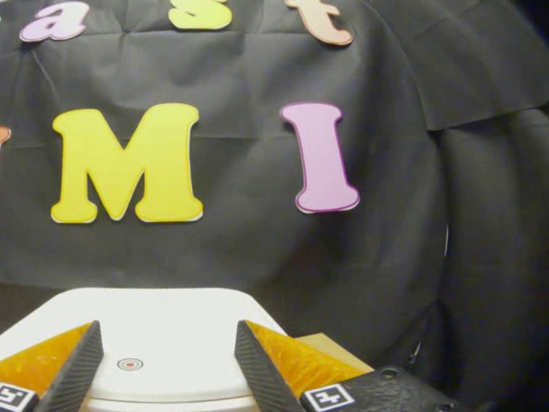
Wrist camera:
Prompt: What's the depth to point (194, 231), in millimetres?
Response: approx. 584 millimetres

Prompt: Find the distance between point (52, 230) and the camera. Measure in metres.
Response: approx. 0.474 metres

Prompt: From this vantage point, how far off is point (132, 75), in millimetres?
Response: approx. 566 millimetres

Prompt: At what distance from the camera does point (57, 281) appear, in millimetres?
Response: approx. 463 millimetres

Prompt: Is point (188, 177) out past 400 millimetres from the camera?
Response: yes

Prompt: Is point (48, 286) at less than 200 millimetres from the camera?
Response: no

